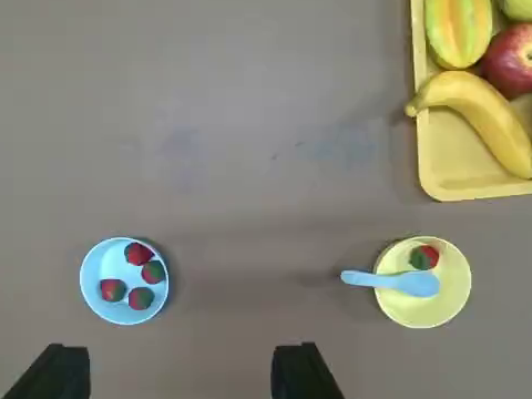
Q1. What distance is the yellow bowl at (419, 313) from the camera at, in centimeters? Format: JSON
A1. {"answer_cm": 55.9}

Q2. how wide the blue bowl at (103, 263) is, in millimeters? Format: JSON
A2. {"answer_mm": 116}

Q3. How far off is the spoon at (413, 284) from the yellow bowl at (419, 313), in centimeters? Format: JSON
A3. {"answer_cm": 4.1}

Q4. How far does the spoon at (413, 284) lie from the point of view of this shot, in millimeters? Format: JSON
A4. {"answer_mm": 552}

